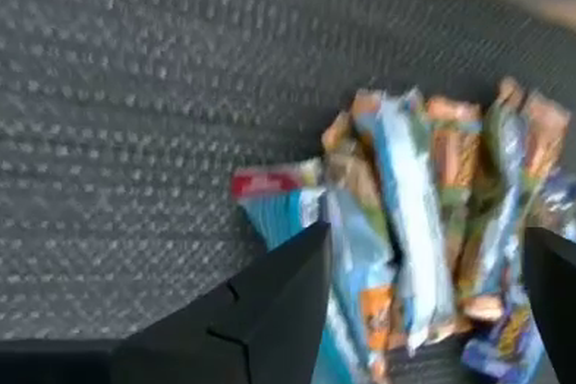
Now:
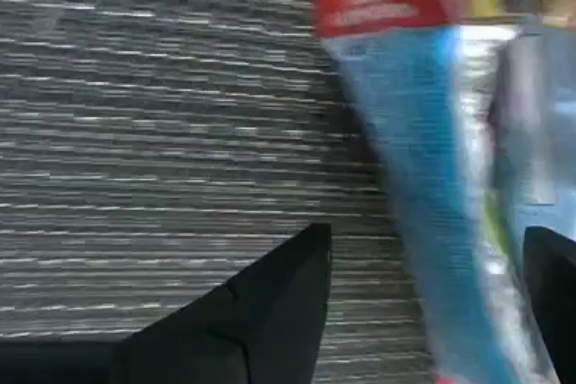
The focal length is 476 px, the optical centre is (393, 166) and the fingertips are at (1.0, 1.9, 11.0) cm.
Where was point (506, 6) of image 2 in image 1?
[322, 181]
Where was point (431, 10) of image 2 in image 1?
[288, 183]
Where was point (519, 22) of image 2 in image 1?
[329, 187]
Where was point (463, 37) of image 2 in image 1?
[302, 193]
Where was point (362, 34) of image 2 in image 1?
[257, 195]
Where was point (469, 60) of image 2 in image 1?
[308, 204]
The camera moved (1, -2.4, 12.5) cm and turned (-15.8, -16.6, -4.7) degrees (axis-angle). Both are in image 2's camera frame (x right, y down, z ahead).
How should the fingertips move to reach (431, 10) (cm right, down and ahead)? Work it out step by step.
Match in image 1: (288, 183)
Lens distortion: small
With the camera's turn undone = (288, 183) rotated by (15.8, 16.6, 4.7) degrees = (432, 47)
Disparity in y = 47 - 10 = 37 px
Pixels from centre = 47 - 166 = -119 px
Depth = (focal length × move down - pixels from centre × move ahead) / disparity = (476 × (-2.4) - (-119) × 12.5) / 37 = (-1142.4 - (-1487.5)) / 37 = 345.1 / 37 = 9.3 cm
Right of the camera = (x - centre x) × depth / focal length = (431 - 393) × 9.3 / 476 = 0.7 cm
Down from the camera = (y - centre y) × depth / focal length = (10 - 166) × 9.3 / 476 = -3.0 cm
Offset = (right, down, depth) - fingertips = (0.7, -3.0, 9.3) - (1.0, 1.9, 11.0) = (-0.3, -4.9, -1.7) cm
Is that point where the fingertips would close? no
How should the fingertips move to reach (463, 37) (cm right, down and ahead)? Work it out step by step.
Match in image 1: (302, 193)
Lens distortion: small
With the camera's turn undone = (302, 193) rotated by (15.8, 16.6, 4.7) degrees = (445, 58)
Disparity in y = 58 - 37 = 21 px
Pixels from centre = 58 - 166 = -108 px
Depth = (focal length × move down - pixels from centre × move ahead) / disparity = (476 × (-2.4) - (-108) × 12.5) / 21 = (-1142.4 - (-1350)) / 21 = 207.6 / 21 = 9.9 cm
Right of the camera = (x - centre x) × depth / focal length = (463 - 393) × 9.9 / 476 = 1.5 cm
Down from the camera = (y - centre y) × depth / focal length = (37 - 166) × 9.9 / 476 = -2.7 cm
Offset = (right, down, depth) - fingertips = (1.5, -2.7, 9.9) - (1.0, 1.9, 11.0) = (0.5, -4.6, -1.1) cm
Is that point where the fingertips would close? no
